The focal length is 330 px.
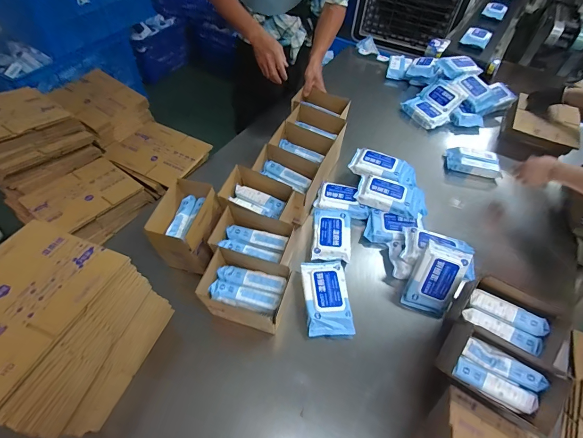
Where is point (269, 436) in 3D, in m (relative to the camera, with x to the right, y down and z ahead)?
(-0.045, 0.446, 0.667)

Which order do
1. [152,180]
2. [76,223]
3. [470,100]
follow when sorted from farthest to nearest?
[470,100] > [152,180] > [76,223]

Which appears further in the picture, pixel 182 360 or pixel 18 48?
pixel 18 48

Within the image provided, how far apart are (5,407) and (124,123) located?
0.960m

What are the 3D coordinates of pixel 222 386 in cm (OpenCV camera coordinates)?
(-16.0, 38.8, 75.4)

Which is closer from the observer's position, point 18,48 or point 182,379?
point 182,379

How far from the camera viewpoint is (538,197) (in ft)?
3.962

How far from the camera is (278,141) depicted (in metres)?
0.980

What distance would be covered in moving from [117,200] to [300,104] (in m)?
0.641

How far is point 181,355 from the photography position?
0.793 m

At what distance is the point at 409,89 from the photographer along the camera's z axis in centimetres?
159.2

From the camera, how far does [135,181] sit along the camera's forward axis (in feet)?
3.296

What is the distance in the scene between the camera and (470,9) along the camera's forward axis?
7.386 feet

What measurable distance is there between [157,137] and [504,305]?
1.163 m

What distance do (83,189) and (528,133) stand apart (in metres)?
1.574

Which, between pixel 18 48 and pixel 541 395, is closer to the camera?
pixel 541 395

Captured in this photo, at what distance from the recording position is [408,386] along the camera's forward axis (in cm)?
72.2

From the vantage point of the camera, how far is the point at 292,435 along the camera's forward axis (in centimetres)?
65.2

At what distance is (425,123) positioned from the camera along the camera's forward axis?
1.350m

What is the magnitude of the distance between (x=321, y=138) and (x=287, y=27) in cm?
51.0

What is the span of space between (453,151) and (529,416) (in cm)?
88.6

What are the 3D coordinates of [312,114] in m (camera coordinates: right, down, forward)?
(0.072, -0.349, 1.086)

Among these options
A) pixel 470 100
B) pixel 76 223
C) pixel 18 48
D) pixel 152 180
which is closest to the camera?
pixel 76 223
